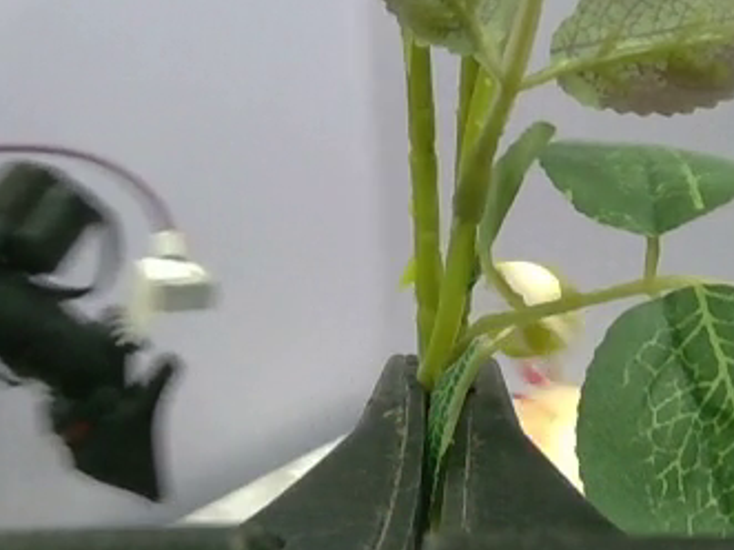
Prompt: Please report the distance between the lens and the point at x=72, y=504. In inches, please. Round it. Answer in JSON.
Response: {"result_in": 39}

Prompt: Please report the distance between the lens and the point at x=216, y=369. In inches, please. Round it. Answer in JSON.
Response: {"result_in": 42}

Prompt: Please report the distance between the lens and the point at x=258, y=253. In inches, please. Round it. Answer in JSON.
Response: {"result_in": 42}

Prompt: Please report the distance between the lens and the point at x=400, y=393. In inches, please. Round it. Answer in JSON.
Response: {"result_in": 5}

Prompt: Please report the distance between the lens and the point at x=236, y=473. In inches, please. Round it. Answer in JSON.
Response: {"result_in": 45}

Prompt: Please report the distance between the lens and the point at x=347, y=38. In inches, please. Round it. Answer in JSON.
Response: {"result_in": 42}

